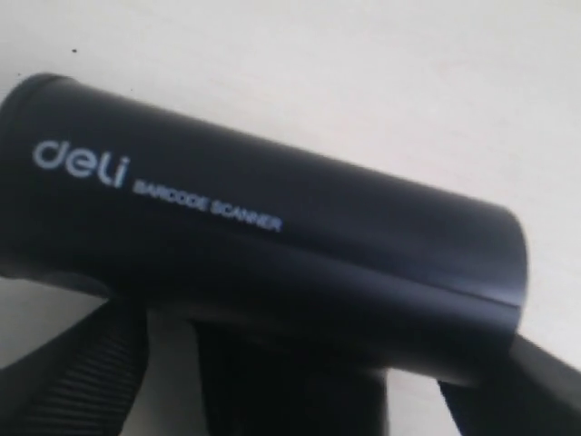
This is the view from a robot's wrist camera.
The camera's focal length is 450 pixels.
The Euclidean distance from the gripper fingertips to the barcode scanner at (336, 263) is 4.7cm.
